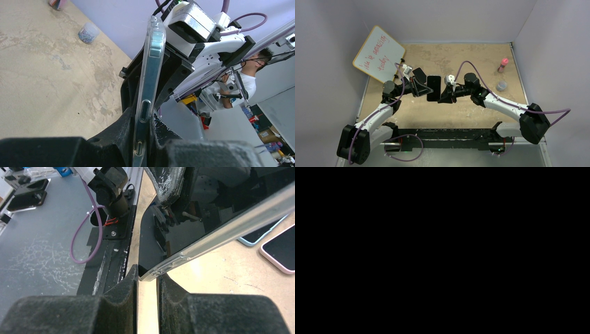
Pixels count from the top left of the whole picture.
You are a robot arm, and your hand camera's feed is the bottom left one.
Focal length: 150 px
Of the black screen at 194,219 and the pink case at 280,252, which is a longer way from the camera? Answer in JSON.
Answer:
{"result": "pink case"}
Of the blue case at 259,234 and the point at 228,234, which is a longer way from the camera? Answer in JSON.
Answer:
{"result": "blue case at 259,234"}
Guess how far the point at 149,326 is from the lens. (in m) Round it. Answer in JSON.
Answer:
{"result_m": 0.30}
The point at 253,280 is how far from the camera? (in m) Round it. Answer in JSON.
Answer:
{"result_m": 0.30}
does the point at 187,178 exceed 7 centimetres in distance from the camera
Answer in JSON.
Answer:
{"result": true}
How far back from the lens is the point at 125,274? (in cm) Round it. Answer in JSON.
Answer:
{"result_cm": 36}
